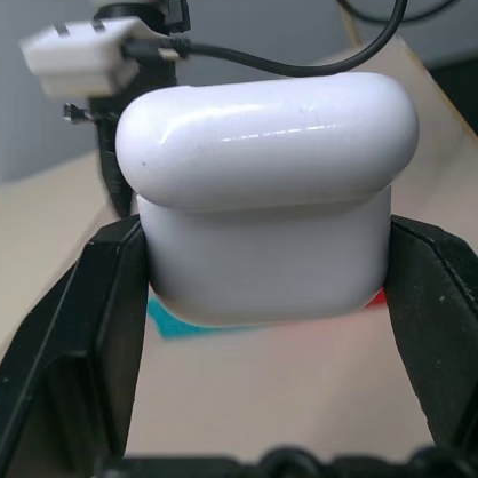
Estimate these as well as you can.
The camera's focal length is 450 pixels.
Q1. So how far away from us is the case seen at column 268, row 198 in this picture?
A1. 7.5 centimeters.

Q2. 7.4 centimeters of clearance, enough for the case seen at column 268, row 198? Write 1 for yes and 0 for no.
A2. 1

